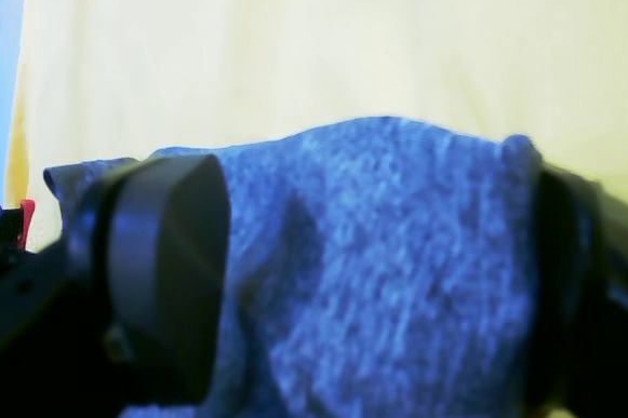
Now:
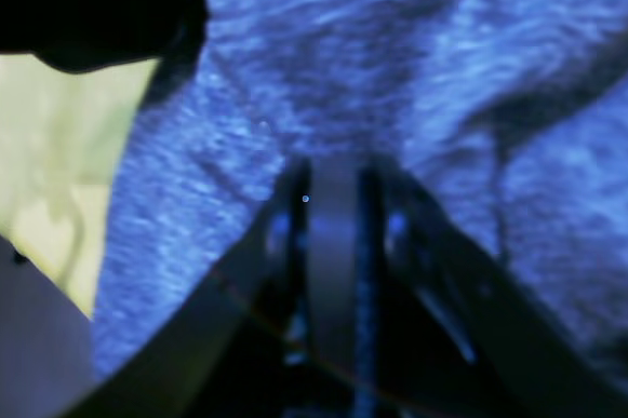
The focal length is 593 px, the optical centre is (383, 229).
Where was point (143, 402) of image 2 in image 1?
on the gripper
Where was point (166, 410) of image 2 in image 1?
on the gripper
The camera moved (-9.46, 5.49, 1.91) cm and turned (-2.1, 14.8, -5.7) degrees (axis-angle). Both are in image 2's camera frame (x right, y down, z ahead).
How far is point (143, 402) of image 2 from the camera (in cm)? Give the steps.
Match in image 1: it moves with the camera, so can't triangulate
Estimated depth: about 6.2 cm
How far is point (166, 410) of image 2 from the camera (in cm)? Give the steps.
Match in image 1: it moves with the camera, so can't triangulate
Estimated depth: about 6.1 cm
